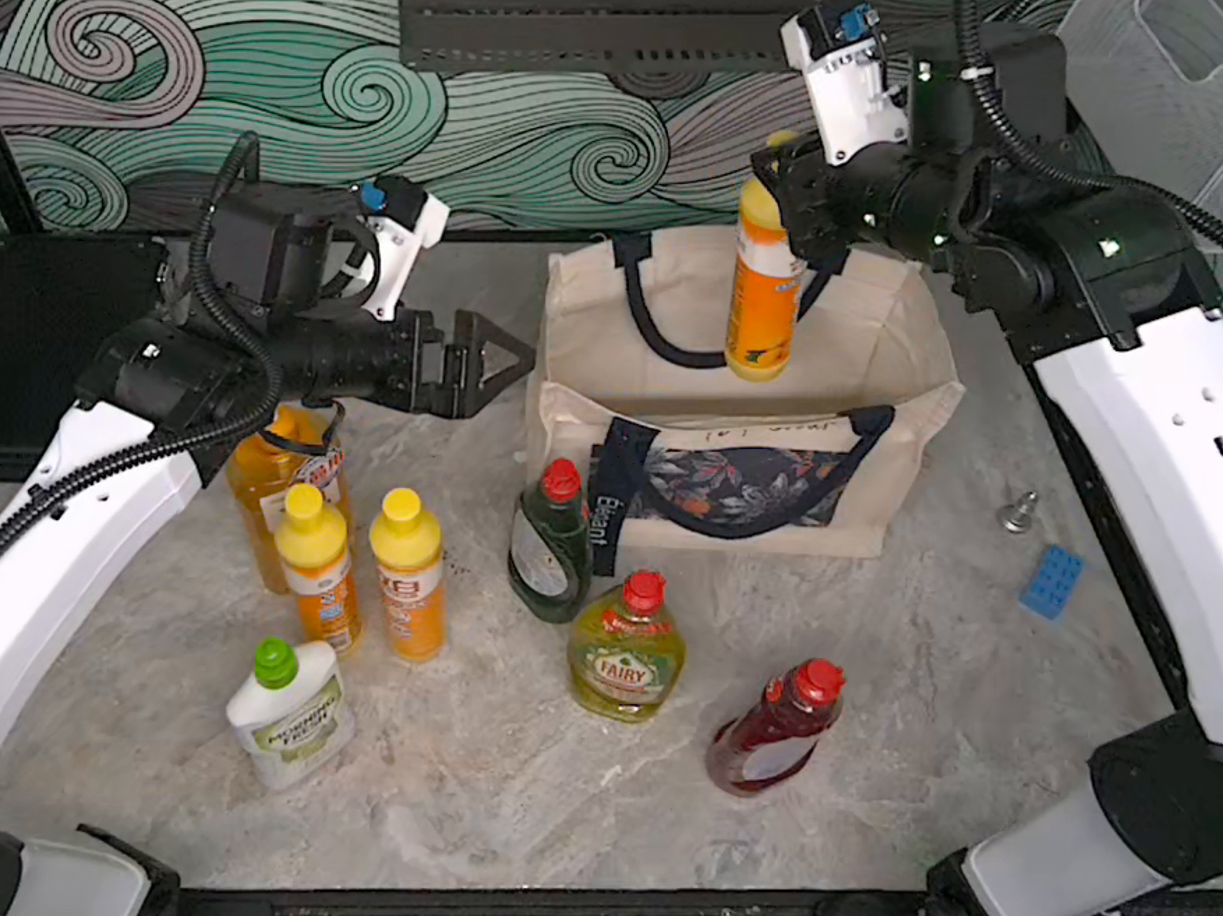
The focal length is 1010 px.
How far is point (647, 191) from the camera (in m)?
1.238
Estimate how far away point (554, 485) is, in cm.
79.2
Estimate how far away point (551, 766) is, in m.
0.844
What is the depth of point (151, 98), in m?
1.131
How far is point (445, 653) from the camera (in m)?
0.904
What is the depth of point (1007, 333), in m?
0.483
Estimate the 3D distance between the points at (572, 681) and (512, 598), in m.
0.103
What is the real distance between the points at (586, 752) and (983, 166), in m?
0.586
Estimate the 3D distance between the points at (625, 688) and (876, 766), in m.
0.226
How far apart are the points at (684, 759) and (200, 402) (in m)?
0.571
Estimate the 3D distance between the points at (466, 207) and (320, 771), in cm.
66.9
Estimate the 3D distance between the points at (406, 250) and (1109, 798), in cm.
47.3
